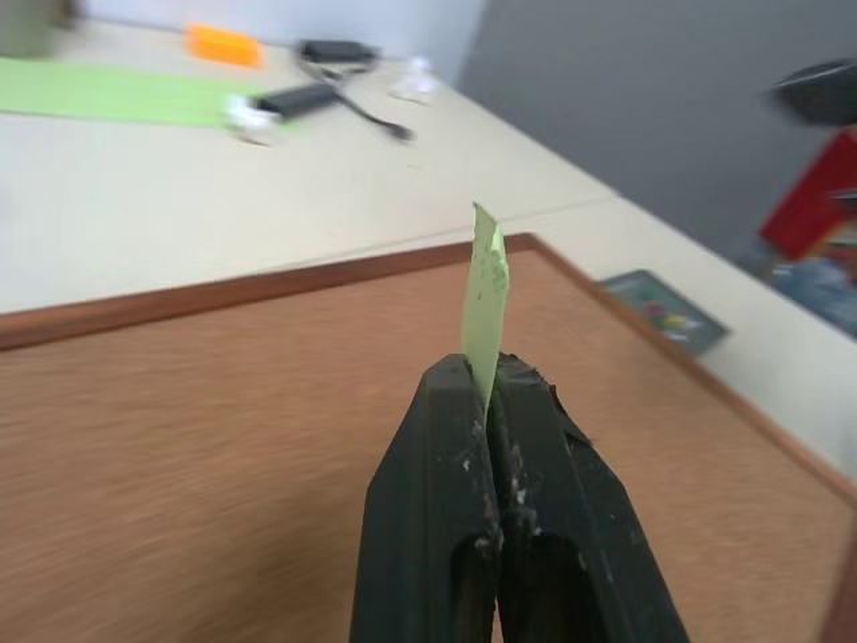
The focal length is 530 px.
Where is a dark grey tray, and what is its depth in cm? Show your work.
Location: (662, 311)
Endpoints: (617, 274), (714, 345)
Span in pixels = √((714 - 617)² + (345 - 274)²) = 120 px
True span ≈ 9.9 cm
Distance from the camera = focal length · true span / span in pixels = 530 · 9.9 / 120 = 43.7 cm
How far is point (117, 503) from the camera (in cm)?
16.3
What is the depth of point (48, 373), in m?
0.19
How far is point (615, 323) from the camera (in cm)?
37.4
